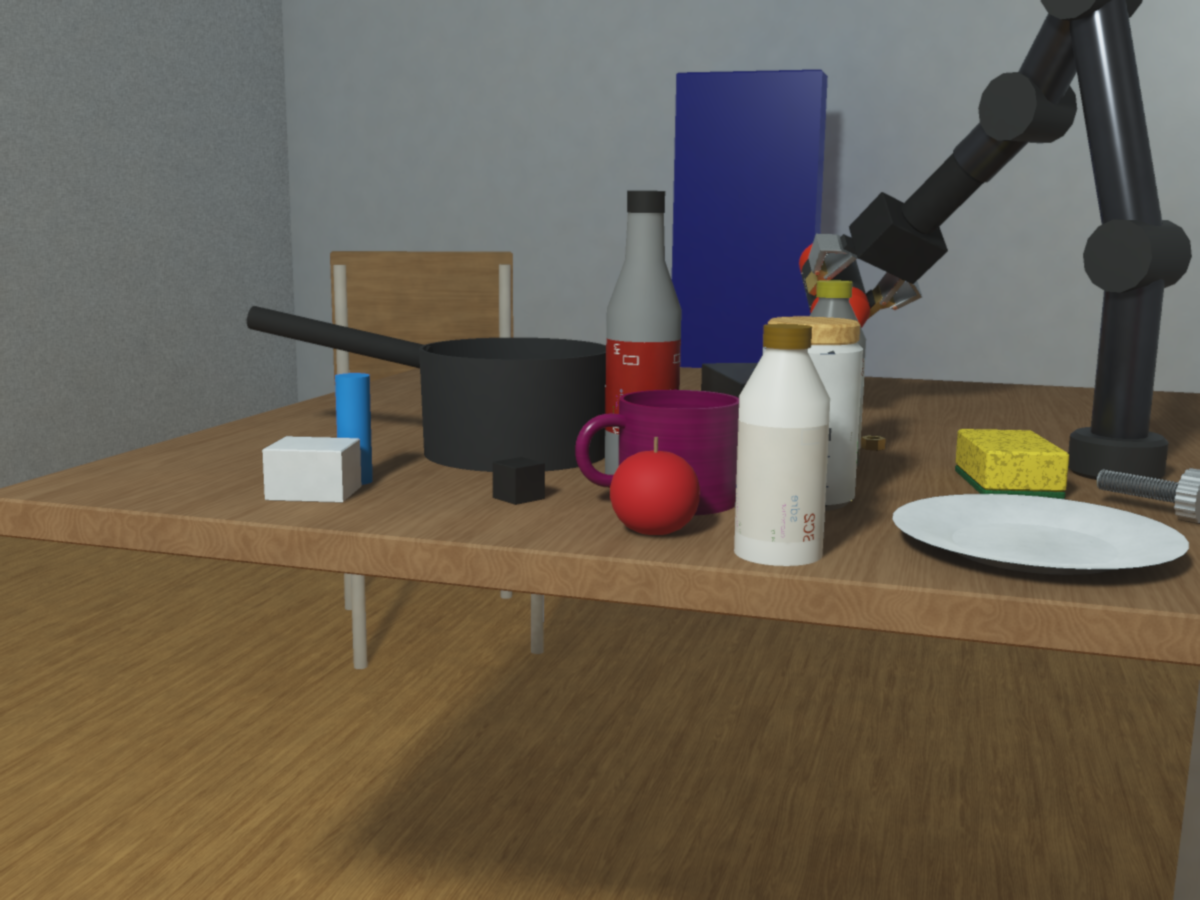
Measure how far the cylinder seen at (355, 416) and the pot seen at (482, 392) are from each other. 10.9cm.
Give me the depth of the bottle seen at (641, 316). 91.7cm.
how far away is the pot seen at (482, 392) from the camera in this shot 97.1cm.
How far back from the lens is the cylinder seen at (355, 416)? 92.2cm.
